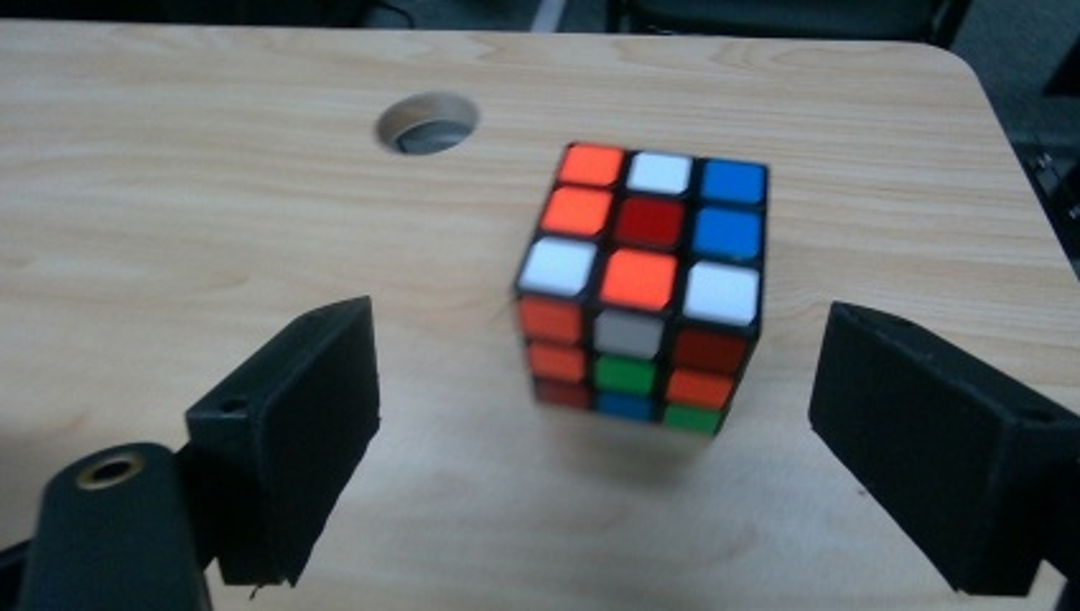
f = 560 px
width of the colour cube @ (643, 288) - 5 cm
the colour cube @ (643, 288) camera range - 13 cm
